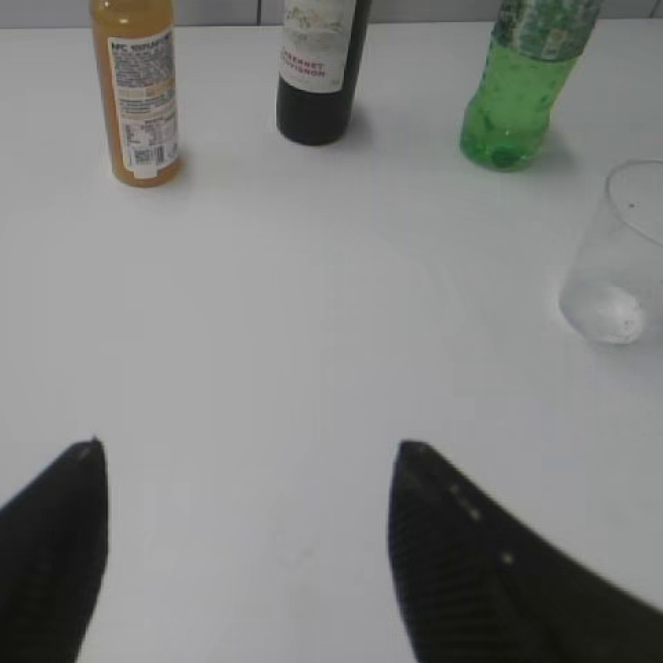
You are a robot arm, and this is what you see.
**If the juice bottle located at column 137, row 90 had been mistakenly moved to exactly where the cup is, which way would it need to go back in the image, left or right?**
left

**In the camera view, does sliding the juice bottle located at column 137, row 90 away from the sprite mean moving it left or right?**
left

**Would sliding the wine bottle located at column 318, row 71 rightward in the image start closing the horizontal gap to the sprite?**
yes

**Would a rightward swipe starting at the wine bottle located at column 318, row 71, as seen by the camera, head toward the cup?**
yes

